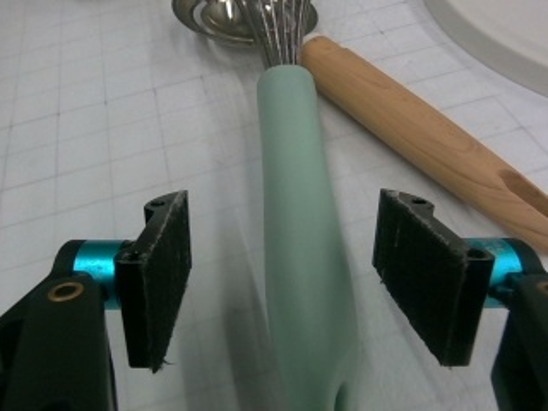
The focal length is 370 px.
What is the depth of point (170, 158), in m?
0.158
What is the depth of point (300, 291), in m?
0.092
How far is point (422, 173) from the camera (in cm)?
14.1
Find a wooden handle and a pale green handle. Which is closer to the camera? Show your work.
Wooden handle: at (405, 122), depth: about 13.4 cm
Pale green handle: at (309, 286), depth: about 8.8 cm
Depths: 8.8 < 13.4
Closer to the camera: pale green handle
